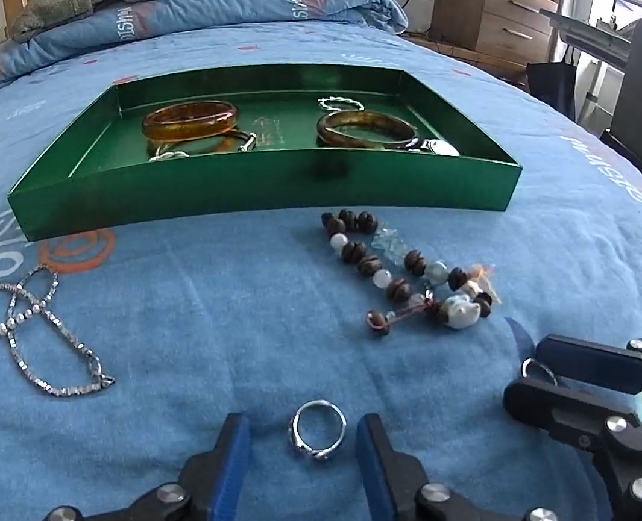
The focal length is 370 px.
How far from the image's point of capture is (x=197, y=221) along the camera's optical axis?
0.181 meters

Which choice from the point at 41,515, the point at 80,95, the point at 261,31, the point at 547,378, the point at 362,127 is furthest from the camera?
the point at 261,31

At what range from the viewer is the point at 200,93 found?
33.1 cm

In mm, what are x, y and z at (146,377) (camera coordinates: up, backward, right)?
(-41, -119, -64)

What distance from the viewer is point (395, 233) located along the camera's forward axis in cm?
17.3

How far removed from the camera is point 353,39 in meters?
0.756

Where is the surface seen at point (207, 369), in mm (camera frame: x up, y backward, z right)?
(-38, -123, -40)

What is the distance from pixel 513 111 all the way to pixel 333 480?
19.76 inches

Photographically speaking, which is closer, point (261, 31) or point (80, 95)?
point (80, 95)

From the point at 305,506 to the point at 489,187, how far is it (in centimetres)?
19.2

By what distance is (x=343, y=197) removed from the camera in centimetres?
19.4

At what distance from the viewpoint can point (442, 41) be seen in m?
1.436

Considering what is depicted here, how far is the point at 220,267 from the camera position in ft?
0.520

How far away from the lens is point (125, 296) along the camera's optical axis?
145mm

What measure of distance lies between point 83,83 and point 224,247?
1.860 feet

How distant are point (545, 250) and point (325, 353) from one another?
150 mm

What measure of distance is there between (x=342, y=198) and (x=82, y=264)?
0.138m

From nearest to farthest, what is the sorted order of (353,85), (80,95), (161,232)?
(161,232) → (353,85) → (80,95)

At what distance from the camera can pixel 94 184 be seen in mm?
161

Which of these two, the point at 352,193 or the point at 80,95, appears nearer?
the point at 352,193

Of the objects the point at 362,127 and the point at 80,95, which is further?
the point at 80,95

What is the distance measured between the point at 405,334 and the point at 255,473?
7.6 centimetres

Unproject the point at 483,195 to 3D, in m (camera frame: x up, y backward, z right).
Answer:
(0.042, -0.205, 0.097)
